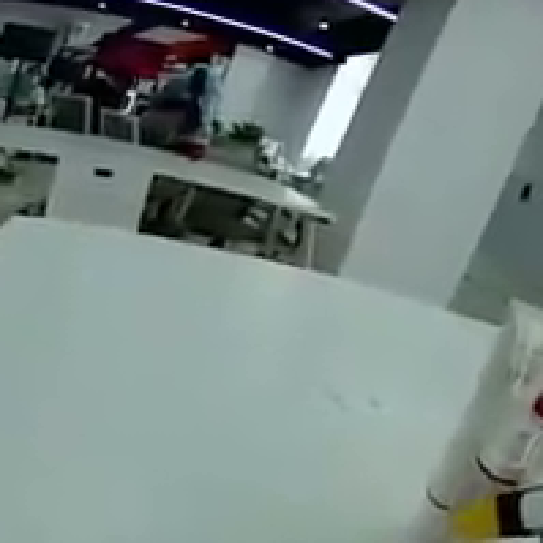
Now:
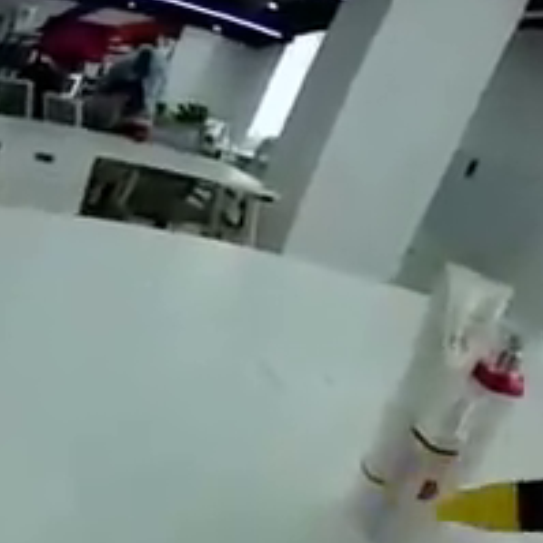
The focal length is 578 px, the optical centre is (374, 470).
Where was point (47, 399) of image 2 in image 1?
[121, 416]
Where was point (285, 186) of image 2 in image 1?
[341, 208]
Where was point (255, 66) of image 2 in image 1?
[308, 87]
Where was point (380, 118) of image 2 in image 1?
[435, 142]
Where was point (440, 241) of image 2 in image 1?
[497, 267]
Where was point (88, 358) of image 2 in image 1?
[159, 377]
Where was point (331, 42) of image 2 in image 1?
[385, 64]
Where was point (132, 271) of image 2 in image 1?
[197, 292]
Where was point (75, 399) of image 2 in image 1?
[148, 417]
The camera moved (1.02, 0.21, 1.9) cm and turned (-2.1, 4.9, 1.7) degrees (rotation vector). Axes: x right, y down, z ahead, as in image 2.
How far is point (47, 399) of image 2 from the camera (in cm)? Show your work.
In image 1: (121, 416)
Lens distortion: too large to triangulate
Depth ≈ 36.5 cm
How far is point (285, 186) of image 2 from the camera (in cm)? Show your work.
In image 1: (341, 208)
Lens distortion: too large to triangulate
Depth ≈ 266.5 cm
